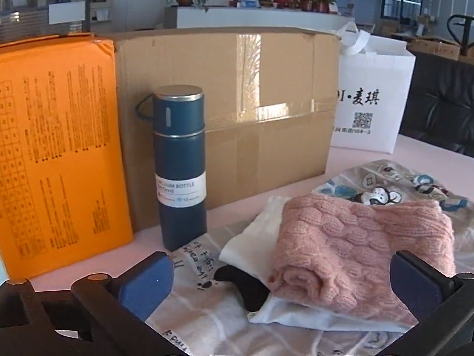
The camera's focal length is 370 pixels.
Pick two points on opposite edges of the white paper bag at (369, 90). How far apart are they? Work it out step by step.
Actual span ~ 26.7 cm
Edge pixels: (362, 149), (377, 36)
Apparent span = sqrt((377 - 362)**2 + (149 - 36)**2) = 114 px
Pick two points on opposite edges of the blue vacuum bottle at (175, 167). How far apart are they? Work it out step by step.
Actual span ~ 6.2 cm
Edge pixels: (155, 168), (205, 167)
Apparent span = sqrt((205 - 155)**2 + (168 - 167)**2) = 50 px
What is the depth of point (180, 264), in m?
0.435
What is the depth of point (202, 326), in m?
0.343
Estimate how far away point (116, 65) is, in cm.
41.5
